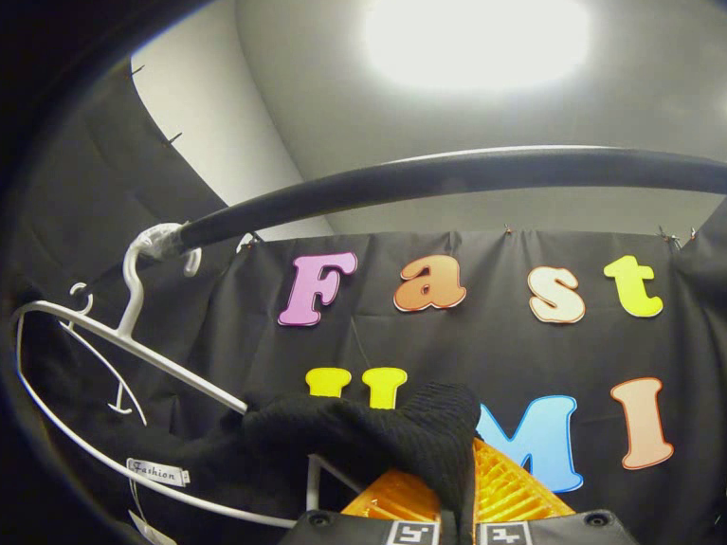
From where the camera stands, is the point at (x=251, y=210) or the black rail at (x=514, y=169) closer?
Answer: The black rail at (x=514, y=169) is closer.
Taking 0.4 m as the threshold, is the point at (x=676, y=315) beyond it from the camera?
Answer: yes
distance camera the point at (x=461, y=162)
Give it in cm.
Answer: Depth: 8.1 cm.
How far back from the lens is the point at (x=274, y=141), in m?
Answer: Roughly 2.399 m from the viewpoint.
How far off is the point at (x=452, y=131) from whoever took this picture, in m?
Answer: The camera is 1.975 m from the point at (x=452, y=131).
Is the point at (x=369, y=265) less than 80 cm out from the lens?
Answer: no
